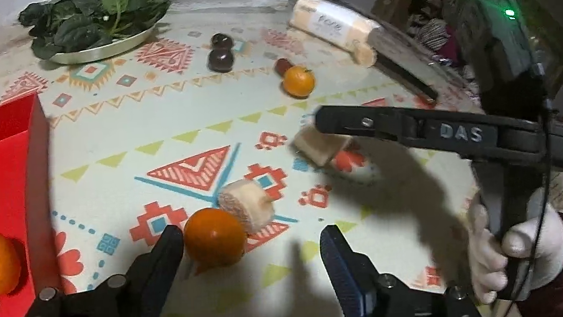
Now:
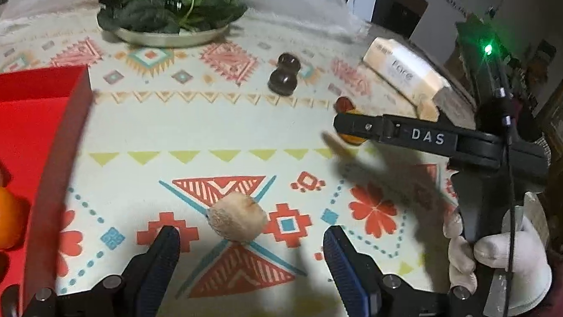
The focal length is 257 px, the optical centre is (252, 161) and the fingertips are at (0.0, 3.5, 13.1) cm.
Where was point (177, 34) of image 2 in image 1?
[110, 44]
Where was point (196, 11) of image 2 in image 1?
[123, 17]
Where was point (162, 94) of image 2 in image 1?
[113, 101]
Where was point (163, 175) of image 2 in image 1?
[137, 171]
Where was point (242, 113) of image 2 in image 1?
[191, 97]
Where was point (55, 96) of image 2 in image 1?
[14, 133]
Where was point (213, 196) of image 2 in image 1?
[188, 176]
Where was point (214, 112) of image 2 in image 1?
[165, 103]
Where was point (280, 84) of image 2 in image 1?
[219, 62]
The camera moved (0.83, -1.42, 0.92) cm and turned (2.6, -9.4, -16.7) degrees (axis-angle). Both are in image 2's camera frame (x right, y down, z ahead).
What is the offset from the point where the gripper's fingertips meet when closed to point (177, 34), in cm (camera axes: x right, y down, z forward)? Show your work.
Match in image 1: (110, 44)
Lens distortion: too large to triangulate
Depth by eye ≈ 25.7 cm
Right of the camera ≈ -8.5 cm
Down from the camera ≈ -14.3 cm
Offset = (right, down, depth) - fingertips = (-8.5, -14.3, 25.7) - (0.0, 3.5, 13.1) = (-8.5, -17.8, 12.6) cm
Between the fingers? no
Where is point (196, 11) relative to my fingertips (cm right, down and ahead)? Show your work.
Match in image 1: (123, 17)
Lens distortion: too large to triangulate
Depth by eye ≈ 27.0 cm
Right of the camera ≈ -6.8 cm
Down from the camera ≈ -18.4 cm
Offset = (right, down, depth) - fingertips = (-6.8, -18.4, 27.0) - (0.0, 3.5, 13.1) = (-6.8, -21.9, 13.9) cm
Between the fingers? no
